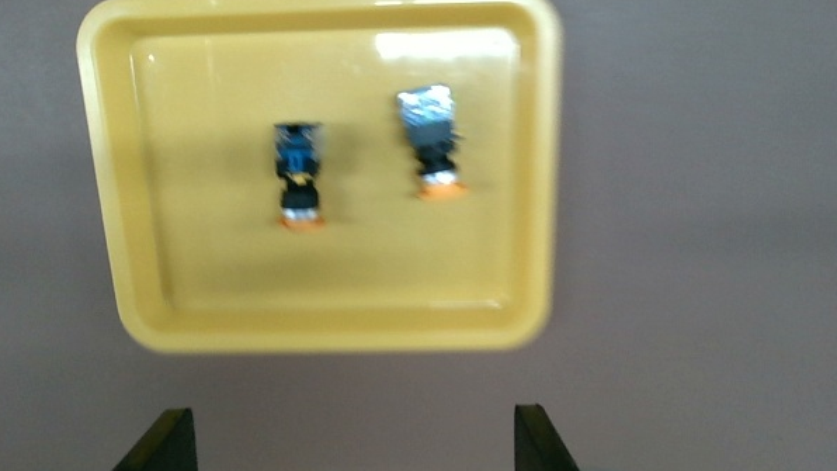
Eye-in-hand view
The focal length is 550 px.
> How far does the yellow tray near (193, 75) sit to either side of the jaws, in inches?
left by 5.2 in
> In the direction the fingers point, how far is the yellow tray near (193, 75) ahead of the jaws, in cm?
25.6 cm
